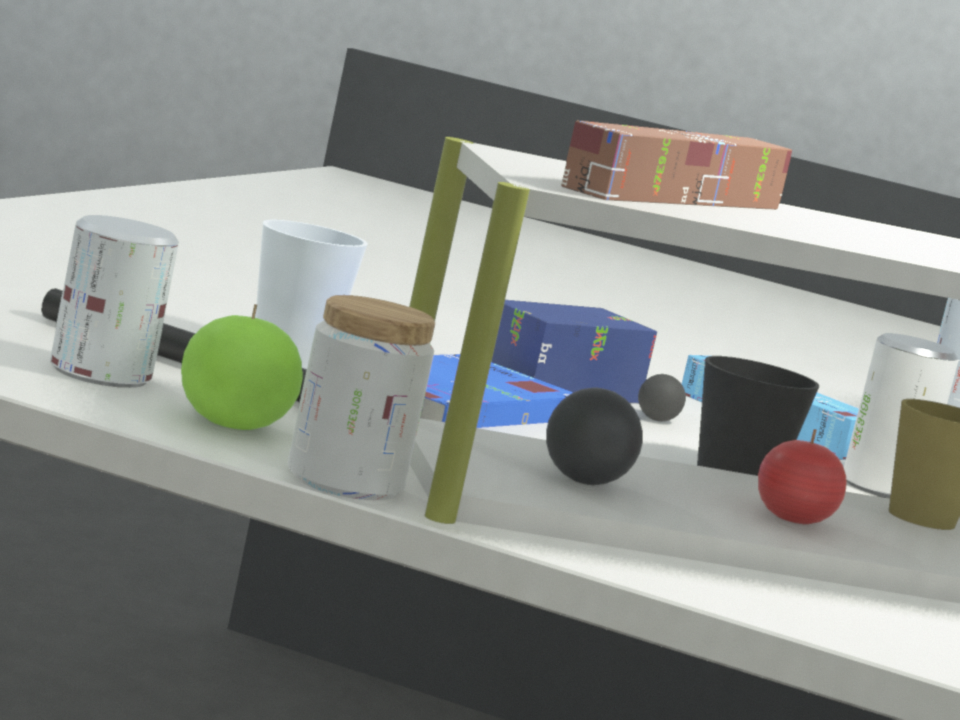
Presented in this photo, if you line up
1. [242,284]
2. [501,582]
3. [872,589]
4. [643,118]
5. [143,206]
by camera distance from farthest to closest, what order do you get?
[643,118] → [143,206] → [242,284] → [872,589] → [501,582]

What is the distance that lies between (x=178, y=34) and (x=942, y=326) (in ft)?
8.14

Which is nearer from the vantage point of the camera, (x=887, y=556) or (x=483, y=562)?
(x=483, y=562)

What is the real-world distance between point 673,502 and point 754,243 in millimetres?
211

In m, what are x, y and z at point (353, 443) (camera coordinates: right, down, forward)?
(-0.081, 0.053, 1.566)

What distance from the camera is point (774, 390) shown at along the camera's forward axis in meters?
1.83

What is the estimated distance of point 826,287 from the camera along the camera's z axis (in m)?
3.01

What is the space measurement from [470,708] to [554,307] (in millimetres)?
1251

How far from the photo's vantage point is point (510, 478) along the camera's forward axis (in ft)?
5.41

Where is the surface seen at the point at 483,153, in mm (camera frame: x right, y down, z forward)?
(2, -142, 1680)

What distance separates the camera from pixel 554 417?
5.463 feet

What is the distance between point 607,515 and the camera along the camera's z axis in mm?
1608

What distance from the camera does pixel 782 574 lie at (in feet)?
5.34

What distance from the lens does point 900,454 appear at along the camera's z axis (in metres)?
1.79

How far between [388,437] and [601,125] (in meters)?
0.24

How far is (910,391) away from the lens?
75.44 inches

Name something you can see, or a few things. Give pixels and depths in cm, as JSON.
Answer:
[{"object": "cup", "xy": [303, 276], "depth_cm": 189.3}, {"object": "box", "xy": [674, 167], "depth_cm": 161.6}]

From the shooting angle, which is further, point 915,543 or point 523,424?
point 523,424
